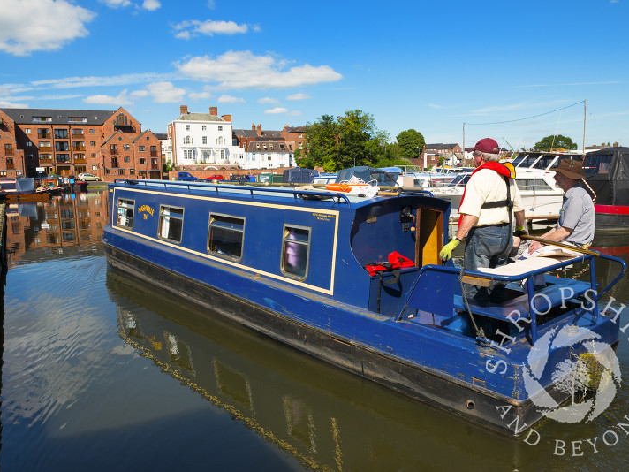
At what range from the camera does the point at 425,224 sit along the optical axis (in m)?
6.63

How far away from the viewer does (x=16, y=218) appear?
2455cm

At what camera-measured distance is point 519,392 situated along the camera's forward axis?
4.24 meters

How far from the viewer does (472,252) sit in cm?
502

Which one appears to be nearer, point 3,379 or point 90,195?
point 3,379

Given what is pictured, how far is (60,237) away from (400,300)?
16.5 m

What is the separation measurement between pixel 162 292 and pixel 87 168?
68.5m

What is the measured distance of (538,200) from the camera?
1877 centimetres

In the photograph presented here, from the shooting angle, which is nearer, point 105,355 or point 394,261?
point 394,261

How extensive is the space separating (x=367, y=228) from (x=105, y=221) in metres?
20.8

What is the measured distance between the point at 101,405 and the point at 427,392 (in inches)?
161

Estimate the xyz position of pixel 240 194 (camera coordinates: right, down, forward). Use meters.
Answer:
(-1.38, -0.77, 8.19)

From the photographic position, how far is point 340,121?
159 feet

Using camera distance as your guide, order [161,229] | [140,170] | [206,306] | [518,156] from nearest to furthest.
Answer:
[206,306], [161,229], [518,156], [140,170]

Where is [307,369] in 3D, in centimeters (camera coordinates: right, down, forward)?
(-9, 194, 633)

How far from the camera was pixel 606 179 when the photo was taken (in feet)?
59.6

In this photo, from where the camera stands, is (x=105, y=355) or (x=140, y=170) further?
(x=140, y=170)

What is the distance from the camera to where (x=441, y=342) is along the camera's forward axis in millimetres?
4774

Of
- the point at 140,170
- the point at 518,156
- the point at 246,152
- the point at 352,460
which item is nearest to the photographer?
the point at 352,460

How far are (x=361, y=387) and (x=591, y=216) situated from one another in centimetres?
362

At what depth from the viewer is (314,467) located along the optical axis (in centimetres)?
455

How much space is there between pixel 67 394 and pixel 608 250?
15.6m

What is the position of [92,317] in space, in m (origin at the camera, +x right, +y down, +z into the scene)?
(-4.39, 1.61, 8.70)
